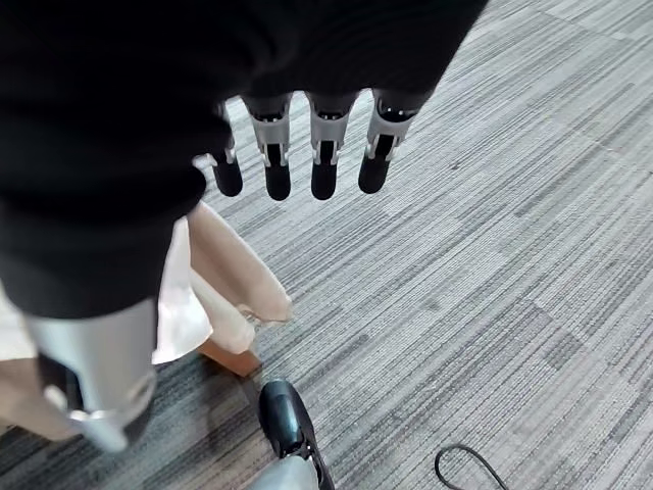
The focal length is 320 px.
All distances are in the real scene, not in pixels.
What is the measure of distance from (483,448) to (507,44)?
1258mm

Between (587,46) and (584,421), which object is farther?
(587,46)

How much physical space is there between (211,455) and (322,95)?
2.134 ft

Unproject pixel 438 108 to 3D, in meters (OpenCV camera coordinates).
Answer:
(0.359, -0.468, 0.969)

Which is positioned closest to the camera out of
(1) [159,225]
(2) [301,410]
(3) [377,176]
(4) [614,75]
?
(1) [159,225]

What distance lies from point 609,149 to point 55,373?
1234 millimetres

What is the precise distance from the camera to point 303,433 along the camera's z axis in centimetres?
50.4

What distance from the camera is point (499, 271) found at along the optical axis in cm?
71.9

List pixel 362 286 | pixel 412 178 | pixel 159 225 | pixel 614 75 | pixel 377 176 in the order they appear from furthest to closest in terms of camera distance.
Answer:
1. pixel 614 75
2. pixel 412 178
3. pixel 362 286
4. pixel 377 176
5. pixel 159 225

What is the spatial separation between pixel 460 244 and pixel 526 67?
0.745 meters

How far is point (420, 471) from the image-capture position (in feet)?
1.834

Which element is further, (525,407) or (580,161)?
(580,161)

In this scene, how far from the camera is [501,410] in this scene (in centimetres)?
59.4

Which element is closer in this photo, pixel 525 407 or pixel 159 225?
pixel 159 225

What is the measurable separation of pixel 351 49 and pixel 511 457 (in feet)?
2.320

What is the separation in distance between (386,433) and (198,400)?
14.28 inches

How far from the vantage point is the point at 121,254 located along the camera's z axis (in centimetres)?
8.3

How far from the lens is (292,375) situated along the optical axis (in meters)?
0.635

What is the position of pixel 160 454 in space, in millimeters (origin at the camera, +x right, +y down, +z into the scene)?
(-290, 350, 585)

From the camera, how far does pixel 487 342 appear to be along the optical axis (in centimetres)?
64.9

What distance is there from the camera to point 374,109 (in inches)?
5.75

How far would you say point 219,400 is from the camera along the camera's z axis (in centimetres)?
62.4

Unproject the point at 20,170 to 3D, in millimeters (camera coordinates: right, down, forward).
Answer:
(-66, -20, 70)
